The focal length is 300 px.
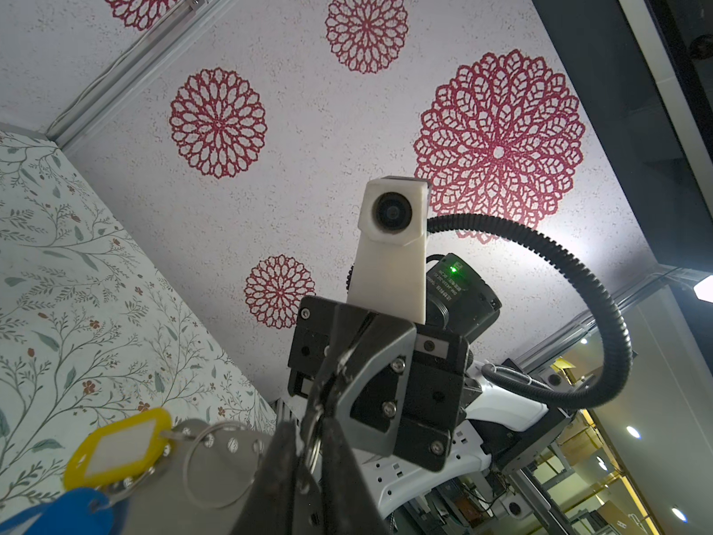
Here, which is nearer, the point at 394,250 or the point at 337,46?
the point at 394,250

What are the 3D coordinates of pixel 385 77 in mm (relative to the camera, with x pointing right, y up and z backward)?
(56, 380, -652)

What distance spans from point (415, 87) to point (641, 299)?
0.73 metres

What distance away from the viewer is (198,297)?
0.66 meters

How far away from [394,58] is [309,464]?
739 millimetres

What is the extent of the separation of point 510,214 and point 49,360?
0.87m

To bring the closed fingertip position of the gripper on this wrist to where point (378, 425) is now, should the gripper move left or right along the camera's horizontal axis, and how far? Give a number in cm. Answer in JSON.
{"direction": "right", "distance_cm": 2.6}

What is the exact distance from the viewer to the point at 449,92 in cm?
68.4

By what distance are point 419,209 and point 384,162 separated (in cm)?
55.5

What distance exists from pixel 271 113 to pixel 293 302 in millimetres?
403

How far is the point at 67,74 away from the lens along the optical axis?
0.46 m

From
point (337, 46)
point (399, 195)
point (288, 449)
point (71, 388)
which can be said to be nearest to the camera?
point (288, 449)

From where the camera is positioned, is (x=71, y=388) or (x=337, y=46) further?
(x=337, y=46)

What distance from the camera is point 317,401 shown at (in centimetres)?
10.6

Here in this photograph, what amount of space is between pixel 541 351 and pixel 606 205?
0.36 metres

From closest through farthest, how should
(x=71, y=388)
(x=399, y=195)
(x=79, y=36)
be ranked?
(x=399, y=195) < (x=71, y=388) < (x=79, y=36)

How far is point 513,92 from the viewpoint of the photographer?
0.71 m

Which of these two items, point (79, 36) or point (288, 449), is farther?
point (79, 36)

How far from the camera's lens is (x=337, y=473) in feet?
0.23

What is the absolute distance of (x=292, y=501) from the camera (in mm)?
63

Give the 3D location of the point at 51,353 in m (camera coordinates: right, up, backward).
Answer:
(-0.342, -0.091, -0.286)

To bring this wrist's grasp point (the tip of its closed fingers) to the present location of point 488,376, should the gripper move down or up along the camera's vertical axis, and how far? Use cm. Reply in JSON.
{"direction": "down", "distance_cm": 5.8}

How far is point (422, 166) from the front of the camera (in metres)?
0.71

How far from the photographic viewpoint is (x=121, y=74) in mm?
528

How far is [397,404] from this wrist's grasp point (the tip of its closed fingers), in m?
0.08

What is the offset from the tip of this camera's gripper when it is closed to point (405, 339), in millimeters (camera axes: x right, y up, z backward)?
(40, 15, -68)

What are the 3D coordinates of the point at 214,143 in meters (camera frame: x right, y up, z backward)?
(-0.312, 0.253, -0.609)
